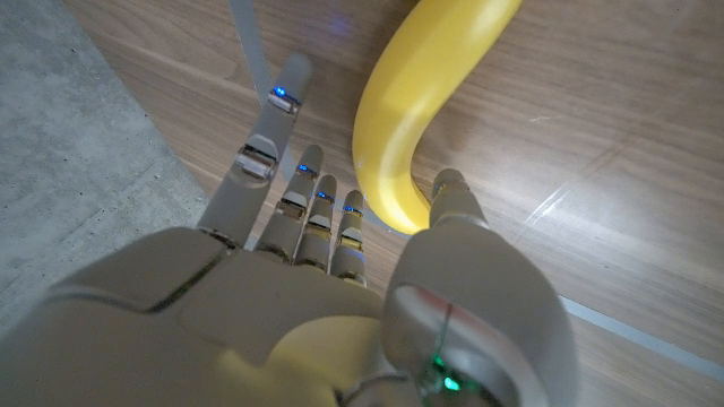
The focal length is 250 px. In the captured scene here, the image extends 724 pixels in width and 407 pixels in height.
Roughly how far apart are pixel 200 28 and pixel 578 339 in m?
0.388

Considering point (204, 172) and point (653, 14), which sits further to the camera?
point (204, 172)

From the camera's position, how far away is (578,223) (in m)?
0.144

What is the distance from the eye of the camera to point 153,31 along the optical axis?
0.198m

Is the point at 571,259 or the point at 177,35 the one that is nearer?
the point at 571,259

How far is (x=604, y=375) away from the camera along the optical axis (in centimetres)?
25.4

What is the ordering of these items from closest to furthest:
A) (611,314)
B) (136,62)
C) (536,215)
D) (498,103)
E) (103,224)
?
(498,103), (536,215), (611,314), (136,62), (103,224)

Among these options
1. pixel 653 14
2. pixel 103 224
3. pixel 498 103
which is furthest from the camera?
pixel 103 224

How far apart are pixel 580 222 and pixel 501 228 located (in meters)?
0.042

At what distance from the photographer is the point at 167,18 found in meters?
0.181

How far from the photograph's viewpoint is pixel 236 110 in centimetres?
22.1

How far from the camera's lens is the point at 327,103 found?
167 mm

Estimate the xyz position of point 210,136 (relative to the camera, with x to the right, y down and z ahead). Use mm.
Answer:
(-163, -76, 279)

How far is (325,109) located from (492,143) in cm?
10.6

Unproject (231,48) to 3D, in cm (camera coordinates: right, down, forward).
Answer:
(-8.7, -10.3, 17.3)

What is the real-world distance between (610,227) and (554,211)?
2.6cm

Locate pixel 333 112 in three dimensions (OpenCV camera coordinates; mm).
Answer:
(-16, -61, 170)

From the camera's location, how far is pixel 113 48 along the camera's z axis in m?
0.244

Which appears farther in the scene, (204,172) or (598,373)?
(204,172)

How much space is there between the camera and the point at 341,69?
5.68 inches

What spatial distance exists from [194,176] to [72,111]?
0.156 metres

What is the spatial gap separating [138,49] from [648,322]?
45.2cm

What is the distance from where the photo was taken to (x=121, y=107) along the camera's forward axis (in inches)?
11.88
